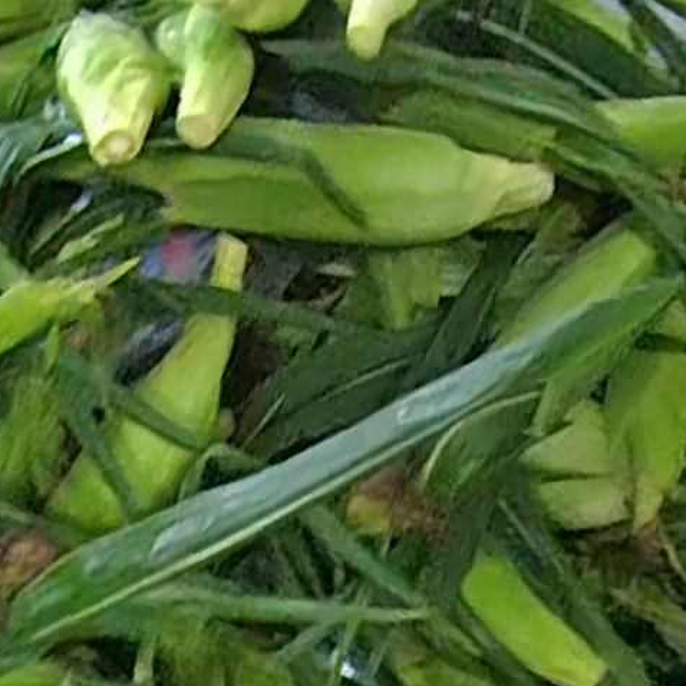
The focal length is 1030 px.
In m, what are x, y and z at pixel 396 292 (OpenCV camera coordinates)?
(0.032, -0.030, 0.606)

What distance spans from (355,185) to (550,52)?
9.39 inches

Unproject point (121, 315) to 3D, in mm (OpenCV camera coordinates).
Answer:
(-114, -14, 528)

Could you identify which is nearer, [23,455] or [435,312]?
[23,455]

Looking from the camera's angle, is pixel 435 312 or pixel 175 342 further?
pixel 435 312

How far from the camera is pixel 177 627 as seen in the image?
49.9 cm

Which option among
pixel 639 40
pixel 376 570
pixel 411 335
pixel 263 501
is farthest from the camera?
pixel 639 40

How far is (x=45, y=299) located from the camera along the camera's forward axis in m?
0.445

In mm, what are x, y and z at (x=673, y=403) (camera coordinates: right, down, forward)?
(186, 34, 581)

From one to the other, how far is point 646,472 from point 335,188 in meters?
0.240

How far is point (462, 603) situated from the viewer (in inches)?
20.13

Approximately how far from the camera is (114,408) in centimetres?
49.8

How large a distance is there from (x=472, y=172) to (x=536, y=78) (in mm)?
99

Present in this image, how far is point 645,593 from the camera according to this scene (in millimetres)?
586

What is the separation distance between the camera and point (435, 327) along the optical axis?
0.607 metres

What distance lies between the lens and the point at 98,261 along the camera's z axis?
0.529m

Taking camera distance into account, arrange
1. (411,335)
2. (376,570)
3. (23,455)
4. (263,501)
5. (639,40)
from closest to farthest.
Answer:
(263,501)
(376,570)
(23,455)
(411,335)
(639,40)

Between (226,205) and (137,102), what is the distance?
7.9cm

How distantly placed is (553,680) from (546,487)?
12.6cm

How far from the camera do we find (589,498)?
598 millimetres

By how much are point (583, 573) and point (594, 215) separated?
0.679 ft

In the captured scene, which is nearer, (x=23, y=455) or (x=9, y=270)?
(x=9, y=270)

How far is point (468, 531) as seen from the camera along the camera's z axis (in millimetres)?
519
